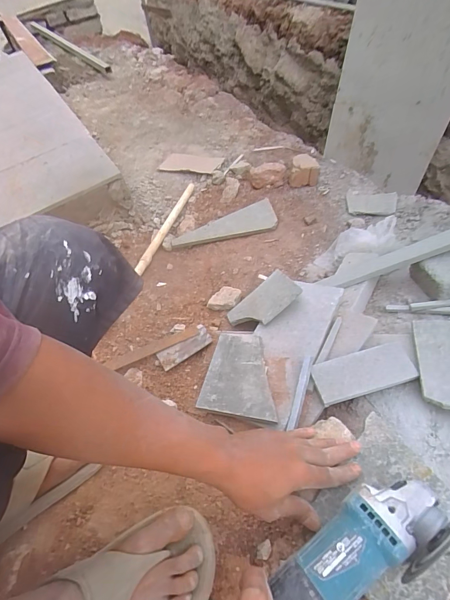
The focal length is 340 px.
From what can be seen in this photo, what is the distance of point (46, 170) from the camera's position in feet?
3.372

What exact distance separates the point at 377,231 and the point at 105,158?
772mm

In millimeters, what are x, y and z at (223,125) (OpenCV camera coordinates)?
(-8, -709, 1396)

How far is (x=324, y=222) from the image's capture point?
0.922 meters

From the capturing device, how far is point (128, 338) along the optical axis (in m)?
0.745

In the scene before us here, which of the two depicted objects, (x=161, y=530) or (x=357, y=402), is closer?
(x=161, y=530)

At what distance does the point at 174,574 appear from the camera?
0.373 metres

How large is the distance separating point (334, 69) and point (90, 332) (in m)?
1.932

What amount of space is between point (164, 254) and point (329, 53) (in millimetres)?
1516

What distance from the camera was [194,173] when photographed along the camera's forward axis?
114.3 cm

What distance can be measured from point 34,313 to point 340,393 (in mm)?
422

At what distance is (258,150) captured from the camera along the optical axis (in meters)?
1.216

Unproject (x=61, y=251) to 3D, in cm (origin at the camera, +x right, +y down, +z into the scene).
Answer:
(-15.7, -4.6, 33.0)

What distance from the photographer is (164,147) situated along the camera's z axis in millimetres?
1328

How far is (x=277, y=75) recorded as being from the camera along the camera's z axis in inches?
79.61

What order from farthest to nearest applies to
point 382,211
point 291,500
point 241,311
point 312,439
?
point 382,211
point 241,311
point 312,439
point 291,500

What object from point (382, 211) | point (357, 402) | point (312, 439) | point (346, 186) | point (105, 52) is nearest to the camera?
point (312, 439)

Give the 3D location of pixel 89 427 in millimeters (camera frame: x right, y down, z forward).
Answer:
(-110, 104, 278)

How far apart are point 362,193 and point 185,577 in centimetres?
94.4

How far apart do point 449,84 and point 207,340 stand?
137.5 cm

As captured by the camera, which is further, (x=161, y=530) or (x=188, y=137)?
(x=188, y=137)

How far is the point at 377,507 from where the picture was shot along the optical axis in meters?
0.326

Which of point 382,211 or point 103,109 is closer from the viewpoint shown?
point 382,211
